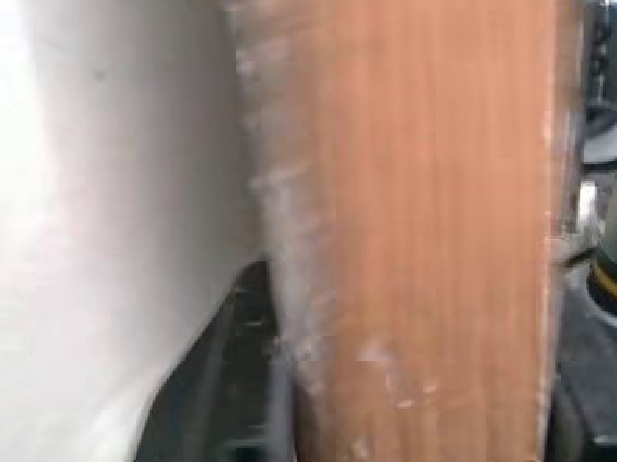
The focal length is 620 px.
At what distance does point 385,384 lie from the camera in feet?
0.197

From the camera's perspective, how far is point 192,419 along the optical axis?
6.3 centimetres

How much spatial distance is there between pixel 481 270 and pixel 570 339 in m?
0.021

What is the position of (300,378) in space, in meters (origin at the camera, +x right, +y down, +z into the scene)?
(-0.001, 0.016, 0.065)

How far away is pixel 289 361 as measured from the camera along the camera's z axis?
2.65 inches

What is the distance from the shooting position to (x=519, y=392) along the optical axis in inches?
2.34

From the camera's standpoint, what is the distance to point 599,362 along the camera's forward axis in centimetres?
6.6

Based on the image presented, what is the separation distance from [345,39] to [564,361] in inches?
1.65

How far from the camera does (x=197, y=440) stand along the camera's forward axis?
0.199 feet

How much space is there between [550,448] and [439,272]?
2.4cm

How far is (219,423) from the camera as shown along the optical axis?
62 millimetres

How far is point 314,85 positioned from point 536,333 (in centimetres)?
3.1

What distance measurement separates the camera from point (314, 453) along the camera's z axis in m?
0.066

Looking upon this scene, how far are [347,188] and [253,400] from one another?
0.97 inches

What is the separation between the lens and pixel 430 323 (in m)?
0.058

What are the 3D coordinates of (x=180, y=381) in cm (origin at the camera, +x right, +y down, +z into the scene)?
(-1.4, 1.7, 6.8)

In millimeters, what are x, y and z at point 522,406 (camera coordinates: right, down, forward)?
(21, 17, 60)
